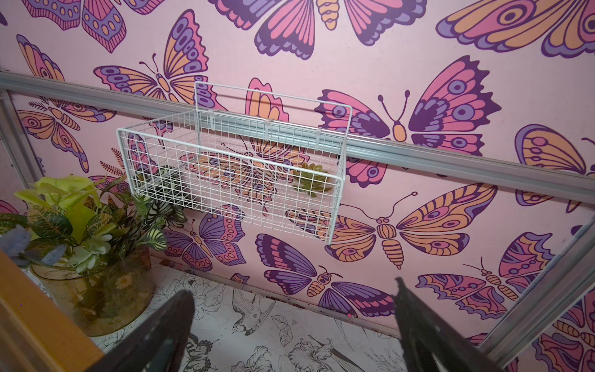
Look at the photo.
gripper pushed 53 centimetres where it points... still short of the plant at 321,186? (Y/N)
N

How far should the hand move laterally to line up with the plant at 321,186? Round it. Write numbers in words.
right: four centimetres

